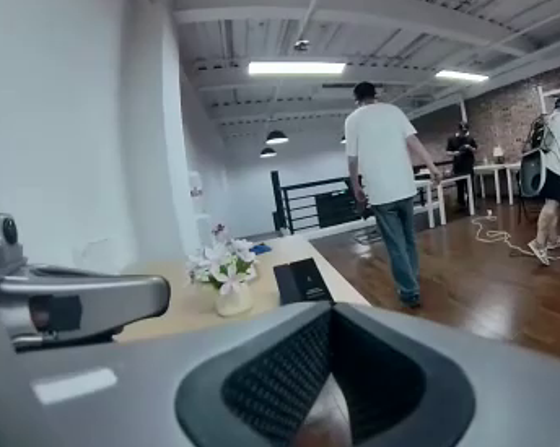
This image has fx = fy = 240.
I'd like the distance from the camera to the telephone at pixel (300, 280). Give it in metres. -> 0.633
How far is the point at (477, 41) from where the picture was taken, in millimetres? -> 2004
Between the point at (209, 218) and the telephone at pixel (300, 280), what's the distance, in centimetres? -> 200.3
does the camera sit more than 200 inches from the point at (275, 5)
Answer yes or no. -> no
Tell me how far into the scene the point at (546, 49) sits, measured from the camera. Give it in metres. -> 1.735
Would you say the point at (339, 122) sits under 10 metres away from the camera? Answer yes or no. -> yes
